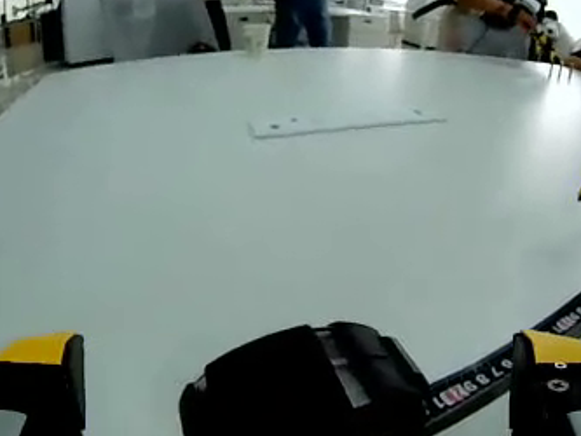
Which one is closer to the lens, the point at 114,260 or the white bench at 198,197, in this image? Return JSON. {"estimate": "point at 114,260"}
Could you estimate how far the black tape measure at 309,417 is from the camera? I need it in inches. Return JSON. {"estimate_in": 3.5}
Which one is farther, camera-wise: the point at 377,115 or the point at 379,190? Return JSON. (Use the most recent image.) {"estimate": "point at 377,115"}
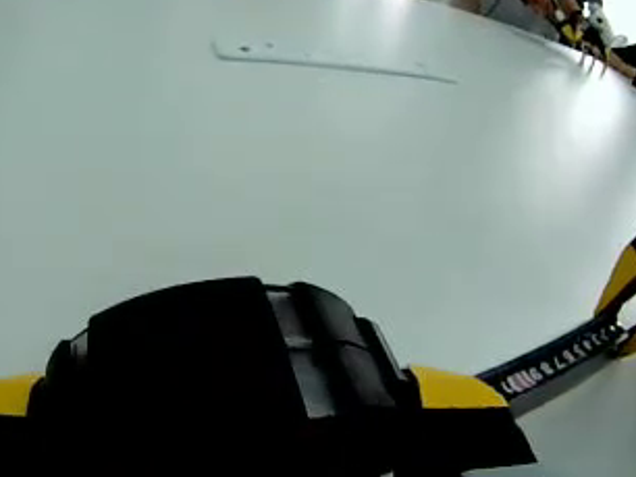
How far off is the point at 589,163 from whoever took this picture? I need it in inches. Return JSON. {"estimate_in": 17.8}
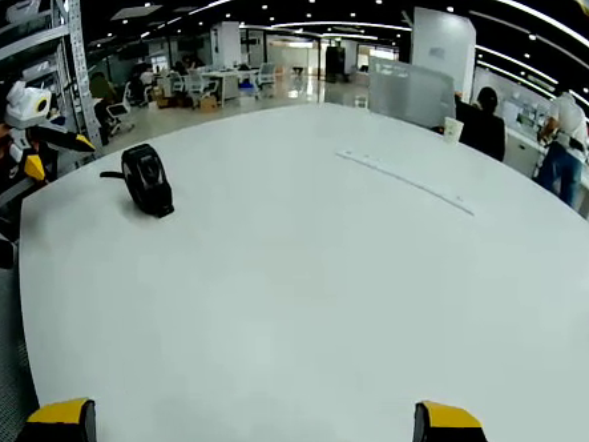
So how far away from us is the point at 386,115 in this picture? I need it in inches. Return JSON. {"estimate_in": 46.8}
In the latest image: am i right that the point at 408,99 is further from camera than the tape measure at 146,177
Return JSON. {"estimate": true}
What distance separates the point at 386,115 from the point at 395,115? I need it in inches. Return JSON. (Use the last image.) {"estimate_in": 1.9}
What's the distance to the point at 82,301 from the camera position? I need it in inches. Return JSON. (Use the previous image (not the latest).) {"estimate_in": 6.6}
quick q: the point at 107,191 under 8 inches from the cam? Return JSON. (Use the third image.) {"estimate": false}
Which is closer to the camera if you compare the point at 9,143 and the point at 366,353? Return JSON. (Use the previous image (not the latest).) {"estimate": "point at 366,353"}
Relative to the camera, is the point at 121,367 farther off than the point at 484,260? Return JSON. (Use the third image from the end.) {"estimate": false}
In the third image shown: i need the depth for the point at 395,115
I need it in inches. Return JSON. {"estimate_in": 46.9}
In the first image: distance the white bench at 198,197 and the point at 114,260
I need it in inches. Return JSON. {"estimate_in": 4.1}
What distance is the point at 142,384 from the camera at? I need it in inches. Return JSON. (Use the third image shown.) {"estimate_in": 6.1}
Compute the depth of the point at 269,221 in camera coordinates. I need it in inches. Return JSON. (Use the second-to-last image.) {"estimate_in": 9.4}
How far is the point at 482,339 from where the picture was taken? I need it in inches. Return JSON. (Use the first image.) {"estimate_in": 8.0}
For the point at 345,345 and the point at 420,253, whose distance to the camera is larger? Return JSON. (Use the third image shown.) {"estimate": "point at 420,253"}
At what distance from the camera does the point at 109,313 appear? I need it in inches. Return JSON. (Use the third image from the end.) {"estimate_in": 8.5}
